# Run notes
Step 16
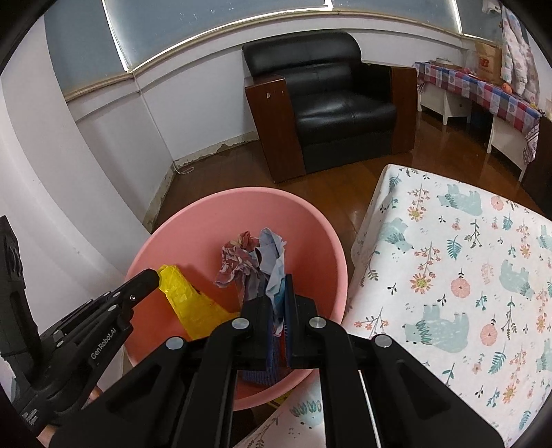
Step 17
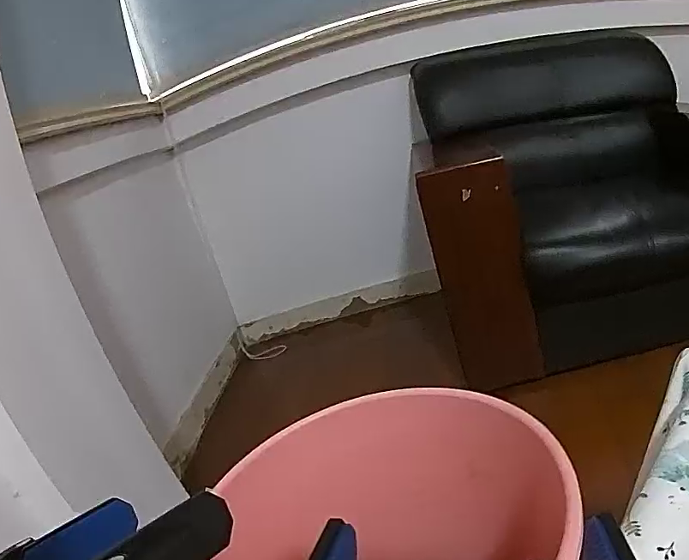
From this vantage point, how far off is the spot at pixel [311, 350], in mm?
1782 millimetres
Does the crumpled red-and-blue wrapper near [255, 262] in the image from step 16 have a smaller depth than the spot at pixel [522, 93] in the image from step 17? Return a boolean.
true
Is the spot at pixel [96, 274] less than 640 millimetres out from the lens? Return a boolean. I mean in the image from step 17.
false
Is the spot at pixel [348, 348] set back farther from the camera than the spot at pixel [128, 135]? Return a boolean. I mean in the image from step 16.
false
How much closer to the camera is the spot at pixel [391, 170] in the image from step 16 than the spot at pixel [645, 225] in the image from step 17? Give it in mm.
775 millimetres
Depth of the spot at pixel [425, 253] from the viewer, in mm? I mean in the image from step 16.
168 millimetres
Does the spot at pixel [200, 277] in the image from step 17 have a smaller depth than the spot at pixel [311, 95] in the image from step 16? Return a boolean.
false
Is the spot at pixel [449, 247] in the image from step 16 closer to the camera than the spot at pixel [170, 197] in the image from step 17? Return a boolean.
true
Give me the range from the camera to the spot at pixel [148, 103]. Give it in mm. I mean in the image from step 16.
1248 millimetres
